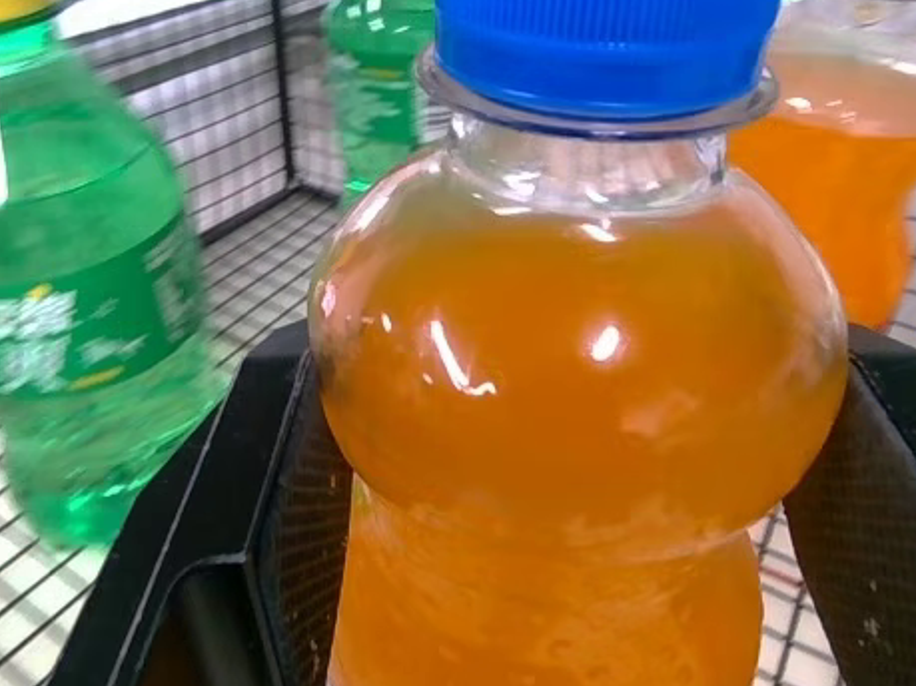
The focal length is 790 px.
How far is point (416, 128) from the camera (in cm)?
29.5
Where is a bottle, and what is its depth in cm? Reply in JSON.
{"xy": [579, 334], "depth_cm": 6.6}
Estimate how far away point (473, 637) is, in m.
0.085
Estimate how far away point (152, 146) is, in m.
0.196
